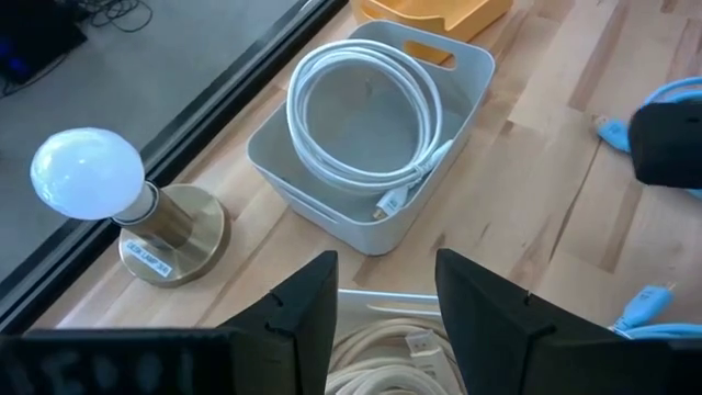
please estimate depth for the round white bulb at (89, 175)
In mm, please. Around 212 millimetres
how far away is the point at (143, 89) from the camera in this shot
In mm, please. Around 1905 millimetres
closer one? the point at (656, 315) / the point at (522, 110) The point at (656, 315)
